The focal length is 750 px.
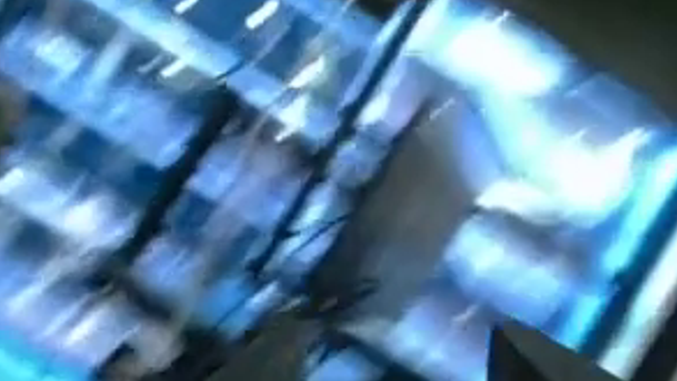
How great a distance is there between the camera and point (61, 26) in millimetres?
2471

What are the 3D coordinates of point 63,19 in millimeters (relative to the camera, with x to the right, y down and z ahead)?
(-910, -564, 2470)

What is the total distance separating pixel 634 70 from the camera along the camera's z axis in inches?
104.47

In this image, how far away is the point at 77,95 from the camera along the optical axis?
8.154ft

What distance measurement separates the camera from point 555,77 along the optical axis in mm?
2626

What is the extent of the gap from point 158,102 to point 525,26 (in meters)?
1.284

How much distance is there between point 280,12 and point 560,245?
4.165 feet

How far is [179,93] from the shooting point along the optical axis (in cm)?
251.5

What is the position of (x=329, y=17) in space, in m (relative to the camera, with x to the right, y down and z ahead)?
(-0.034, -0.582, 2.544)

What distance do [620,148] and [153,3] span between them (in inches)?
66.40

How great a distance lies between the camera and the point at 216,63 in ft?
8.263

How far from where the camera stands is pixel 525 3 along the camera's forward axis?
2.614 metres

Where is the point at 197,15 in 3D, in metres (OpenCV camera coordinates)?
(-0.473, -0.585, 2.513)

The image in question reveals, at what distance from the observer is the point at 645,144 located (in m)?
2.663

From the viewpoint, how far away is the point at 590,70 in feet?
8.656
